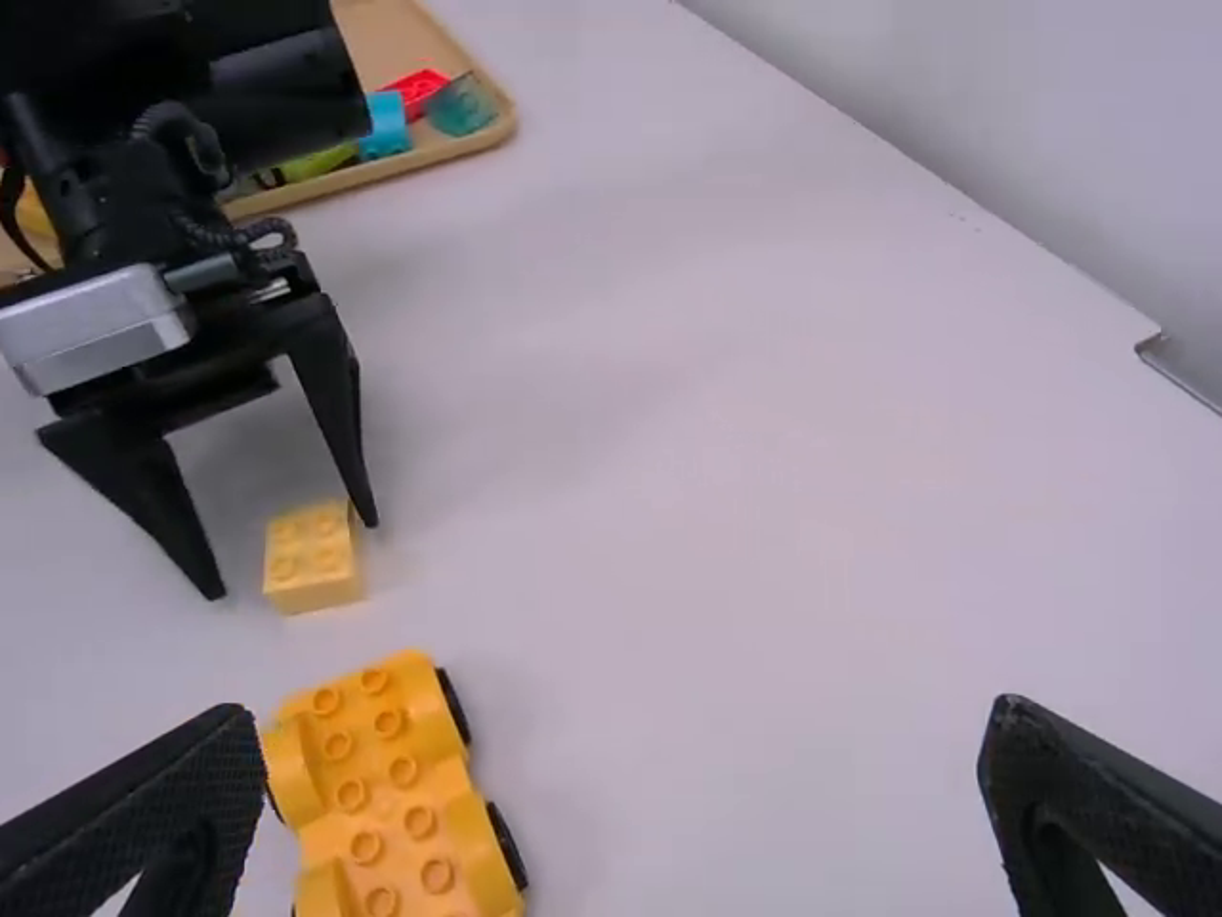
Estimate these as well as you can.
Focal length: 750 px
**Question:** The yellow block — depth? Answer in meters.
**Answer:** 0.274

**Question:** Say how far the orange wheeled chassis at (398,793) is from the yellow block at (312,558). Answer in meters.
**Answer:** 0.094

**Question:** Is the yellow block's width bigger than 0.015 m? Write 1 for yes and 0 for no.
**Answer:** 1

